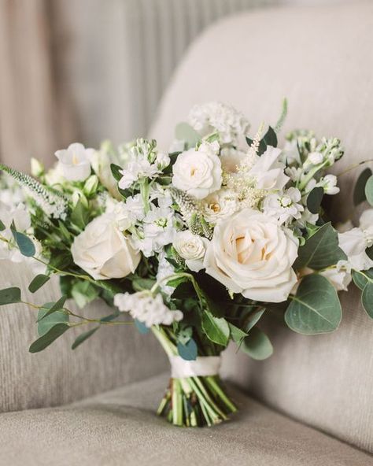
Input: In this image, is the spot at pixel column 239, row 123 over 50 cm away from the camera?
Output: yes
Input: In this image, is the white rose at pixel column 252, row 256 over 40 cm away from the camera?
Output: yes
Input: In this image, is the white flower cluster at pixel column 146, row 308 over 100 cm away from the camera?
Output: no
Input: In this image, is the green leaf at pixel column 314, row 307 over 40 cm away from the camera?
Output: yes
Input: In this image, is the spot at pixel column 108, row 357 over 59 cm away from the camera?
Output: yes
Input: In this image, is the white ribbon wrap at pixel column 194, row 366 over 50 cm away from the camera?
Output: yes
